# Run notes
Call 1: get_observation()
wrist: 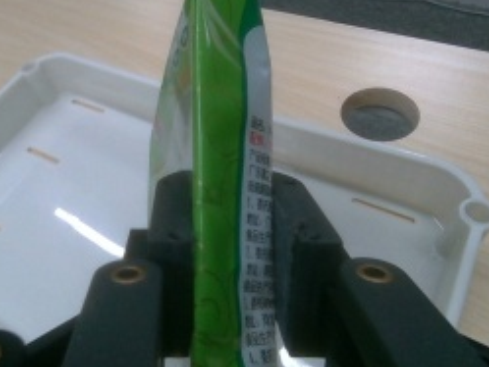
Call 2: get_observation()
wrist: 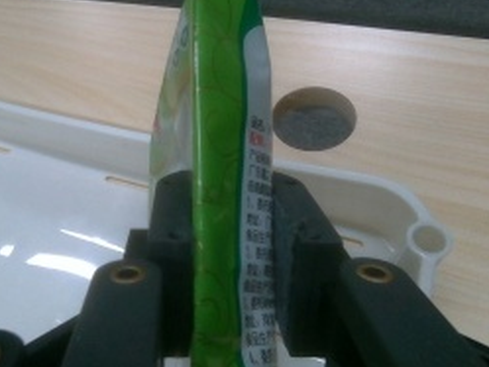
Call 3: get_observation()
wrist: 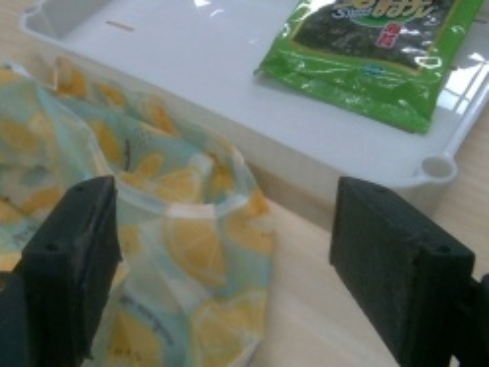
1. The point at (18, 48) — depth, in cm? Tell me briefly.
Maybe 36.2 cm.
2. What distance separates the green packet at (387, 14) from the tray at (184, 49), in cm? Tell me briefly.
Estimated: 14.5 cm.
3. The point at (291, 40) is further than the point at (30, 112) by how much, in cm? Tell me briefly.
7.2 cm more distance.
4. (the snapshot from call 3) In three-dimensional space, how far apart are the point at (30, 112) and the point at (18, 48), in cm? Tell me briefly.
About 18.5 cm apart.
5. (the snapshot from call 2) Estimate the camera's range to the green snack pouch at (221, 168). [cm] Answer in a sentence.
Its depth is about 8.0 cm.
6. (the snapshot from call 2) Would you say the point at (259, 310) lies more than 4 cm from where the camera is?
Yes
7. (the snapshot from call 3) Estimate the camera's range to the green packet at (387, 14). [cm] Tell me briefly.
Roughly 28.6 cm.
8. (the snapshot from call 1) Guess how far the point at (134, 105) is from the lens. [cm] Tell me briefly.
Looks like 31.2 cm.
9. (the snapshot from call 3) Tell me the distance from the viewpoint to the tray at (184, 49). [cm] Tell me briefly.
Around 32.9 cm.
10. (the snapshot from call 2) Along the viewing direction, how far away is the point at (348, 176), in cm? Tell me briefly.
Depth: 20.7 cm.
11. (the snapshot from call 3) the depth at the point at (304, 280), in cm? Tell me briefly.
Somewhere near 21.9 cm.
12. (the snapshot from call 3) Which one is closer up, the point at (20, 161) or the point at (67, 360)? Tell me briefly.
Closer: the point at (67, 360)
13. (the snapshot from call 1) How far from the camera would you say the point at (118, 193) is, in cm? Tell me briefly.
About 28.1 cm.
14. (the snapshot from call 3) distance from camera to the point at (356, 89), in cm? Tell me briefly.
27.4 cm from the camera.
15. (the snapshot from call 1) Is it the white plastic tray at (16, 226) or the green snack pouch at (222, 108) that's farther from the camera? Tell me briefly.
The white plastic tray, I'd say.
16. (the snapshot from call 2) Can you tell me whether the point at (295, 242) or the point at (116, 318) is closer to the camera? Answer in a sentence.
The point at (116, 318) is nearer.
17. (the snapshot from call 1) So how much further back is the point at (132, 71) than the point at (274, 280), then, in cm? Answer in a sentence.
I'd say 27.1 cm.
